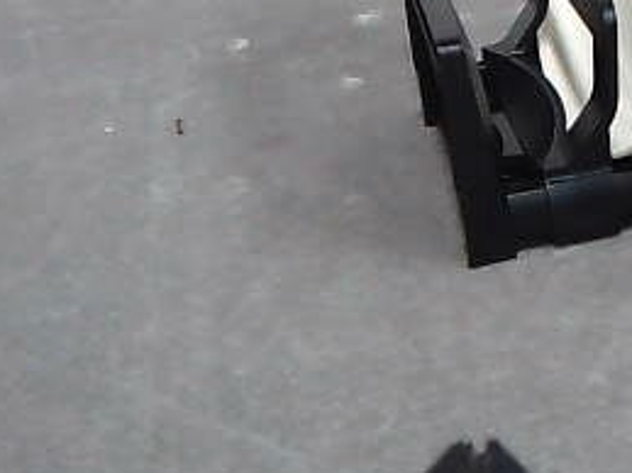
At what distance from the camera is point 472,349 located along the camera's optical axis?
325mm

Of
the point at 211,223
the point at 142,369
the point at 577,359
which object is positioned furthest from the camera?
the point at 211,223

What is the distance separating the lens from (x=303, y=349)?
34.2cm

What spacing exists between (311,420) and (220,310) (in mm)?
67

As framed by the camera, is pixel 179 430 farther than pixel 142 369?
No

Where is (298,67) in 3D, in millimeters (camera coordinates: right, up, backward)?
(-7, 78, -519)

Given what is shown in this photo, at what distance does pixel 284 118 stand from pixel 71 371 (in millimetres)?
165

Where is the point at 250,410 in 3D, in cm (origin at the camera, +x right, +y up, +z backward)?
(-1.9, -5.0, -32.4)

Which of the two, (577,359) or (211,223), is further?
(211,223)

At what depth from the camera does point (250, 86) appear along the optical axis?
51.0cm

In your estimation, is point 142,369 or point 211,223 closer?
point 142,369

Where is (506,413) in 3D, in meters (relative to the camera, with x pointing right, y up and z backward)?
(0.052, -0.049, -0.300)

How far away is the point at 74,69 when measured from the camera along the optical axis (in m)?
0.56

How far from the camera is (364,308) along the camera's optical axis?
354mm

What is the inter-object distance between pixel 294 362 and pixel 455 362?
5.0 cm

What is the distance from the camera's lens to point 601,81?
0.35 meters

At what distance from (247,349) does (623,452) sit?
0.404 ft

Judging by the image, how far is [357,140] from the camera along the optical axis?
44.8 cm

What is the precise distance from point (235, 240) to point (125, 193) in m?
0.06

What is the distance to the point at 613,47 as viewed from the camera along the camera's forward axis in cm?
33.9

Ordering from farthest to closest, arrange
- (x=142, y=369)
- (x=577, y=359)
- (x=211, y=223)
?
(x=211, y=223) > (x=142, y=369) > (x=577, y=359)

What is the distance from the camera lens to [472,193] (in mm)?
349

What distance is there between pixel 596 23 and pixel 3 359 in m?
0.22
